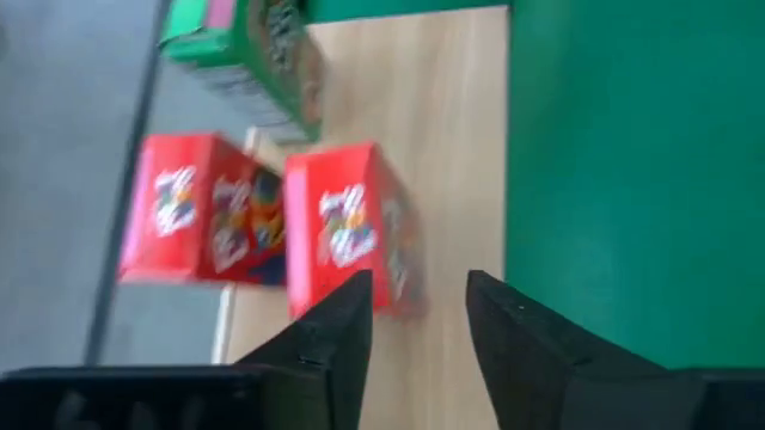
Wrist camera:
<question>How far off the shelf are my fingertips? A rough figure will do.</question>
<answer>15 cm</answer>
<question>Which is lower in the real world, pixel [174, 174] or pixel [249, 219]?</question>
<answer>Pixel [249, 219]</answer>
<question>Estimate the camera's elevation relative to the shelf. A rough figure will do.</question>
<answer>26 cm</answer>
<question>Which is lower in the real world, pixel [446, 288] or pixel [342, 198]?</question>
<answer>Pixel [446, 288]</answer>
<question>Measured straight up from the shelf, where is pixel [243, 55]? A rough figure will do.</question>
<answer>11 cm</answer>
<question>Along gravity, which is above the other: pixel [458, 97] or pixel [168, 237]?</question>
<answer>Pixel [168, 237]</answer>
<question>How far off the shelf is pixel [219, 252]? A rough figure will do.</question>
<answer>10 cm</answer>
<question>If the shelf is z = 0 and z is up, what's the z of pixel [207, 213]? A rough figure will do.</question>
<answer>11 cm</answer>
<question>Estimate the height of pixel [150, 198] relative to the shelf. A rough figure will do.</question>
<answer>12 cm</answer>
